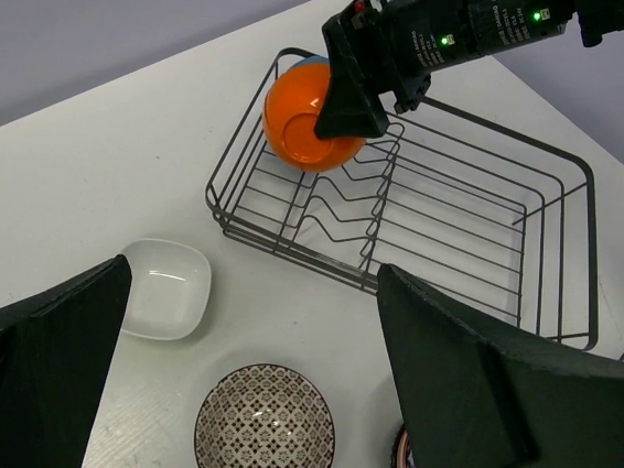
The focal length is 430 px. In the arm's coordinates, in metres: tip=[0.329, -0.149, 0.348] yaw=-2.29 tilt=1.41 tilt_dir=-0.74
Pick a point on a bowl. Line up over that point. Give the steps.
Bowl: at (265, 426)
Where the gripper would land: (219, 389)
Offset right in the picture ≈ 0.046 m
Offset up in the picture ≈ -0.026 m
Picture right, in the arm's axes = (cos(yaw), sin(yaw)) = (cos(-2.29), sin(-2.29)) = (-0.659, -0.752)
Picture up, in the arm's axes = (-sin(yaw), cos(yaw)) = (0.752, -0.659)
Move = offset right * picture right + offset up * picture up = 0.046 * (-0.659, -0.752) + (-0.026) * (0.752, -0.659) = (-0.050, -0.017) m
Goal = tip + move = (0.329, -0.149) + (-0.050, -0.017) = (0.279, -0.166) m
Length of the move = sqrt((-0.050)^2 + (-0.017)^2) = 0.053 m
Already lined up (within 0.02 m)? 0.053 >= 0.02, so no
